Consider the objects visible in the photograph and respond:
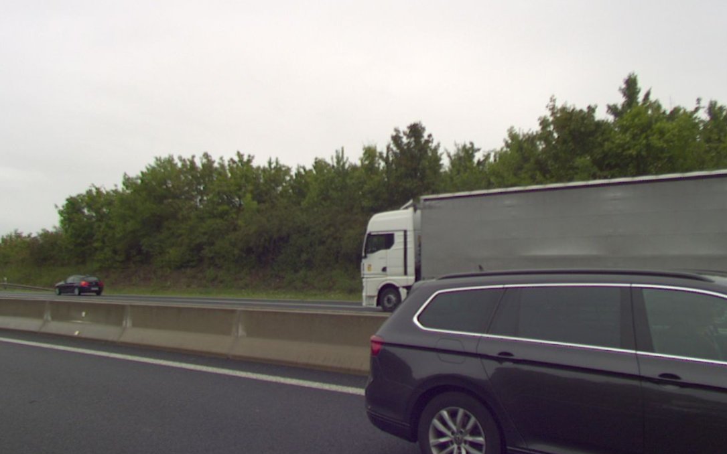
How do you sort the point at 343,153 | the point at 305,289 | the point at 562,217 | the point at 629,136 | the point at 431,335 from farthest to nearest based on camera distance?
the point at 343,153 → the point at 305,289 → the point at 629,136 → the point at 562,217 → the point at 431,335

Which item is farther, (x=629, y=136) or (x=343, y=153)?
(x=343, y=153)

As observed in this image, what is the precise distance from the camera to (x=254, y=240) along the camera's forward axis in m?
45.2

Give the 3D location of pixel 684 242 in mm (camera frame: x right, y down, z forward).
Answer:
(8487, 404, 17967)

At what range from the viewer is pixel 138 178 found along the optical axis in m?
56.2

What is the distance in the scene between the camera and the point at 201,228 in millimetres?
51634

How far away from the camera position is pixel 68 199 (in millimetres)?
66290

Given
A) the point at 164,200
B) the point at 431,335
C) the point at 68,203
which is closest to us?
the point at 431,335

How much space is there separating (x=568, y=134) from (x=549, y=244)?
53.5ft

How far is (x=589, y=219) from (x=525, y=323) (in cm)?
1639

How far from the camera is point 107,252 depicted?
5885 centimetres

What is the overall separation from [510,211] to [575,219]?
2.14 metres

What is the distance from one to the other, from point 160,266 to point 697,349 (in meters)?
53.5

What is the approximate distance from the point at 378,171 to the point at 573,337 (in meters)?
40.2

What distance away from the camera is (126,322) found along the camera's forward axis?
13324 millimetres

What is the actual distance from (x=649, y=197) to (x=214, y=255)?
3682 centimetres

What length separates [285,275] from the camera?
4398 cm

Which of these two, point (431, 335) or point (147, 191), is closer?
point (431, 335)

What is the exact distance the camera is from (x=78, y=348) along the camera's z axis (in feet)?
42.4

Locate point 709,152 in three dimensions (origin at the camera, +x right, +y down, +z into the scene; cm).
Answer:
(1932, -403, 3818)

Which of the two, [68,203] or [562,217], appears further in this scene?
[68,203]

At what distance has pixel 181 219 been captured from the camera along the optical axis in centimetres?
5508

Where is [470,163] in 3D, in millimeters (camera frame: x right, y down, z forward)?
(7333, -4213, 46522)
